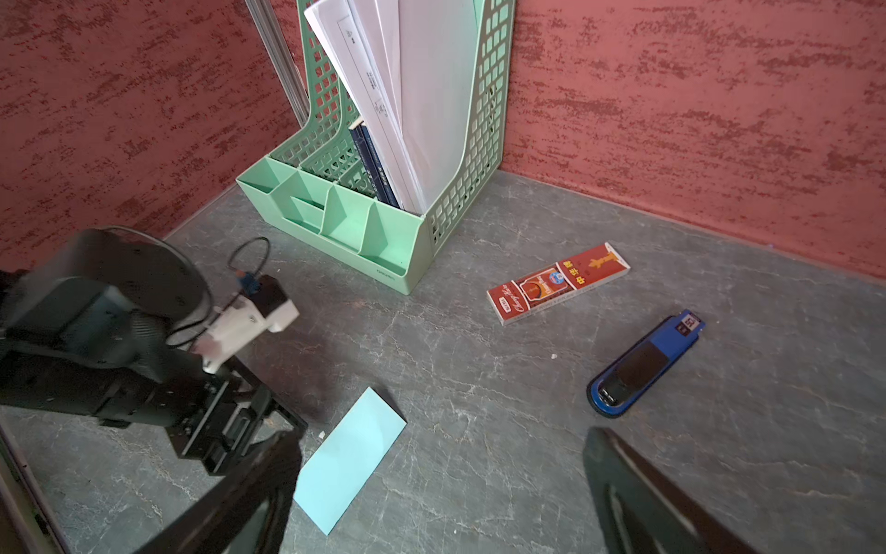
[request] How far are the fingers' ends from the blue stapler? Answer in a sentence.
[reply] That's about 11.9 inches.
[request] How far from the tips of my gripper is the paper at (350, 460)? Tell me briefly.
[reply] roughly 11.6 inches
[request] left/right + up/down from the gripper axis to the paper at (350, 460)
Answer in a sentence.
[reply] Go 3.8 inches to the left and 9.2 inches down.
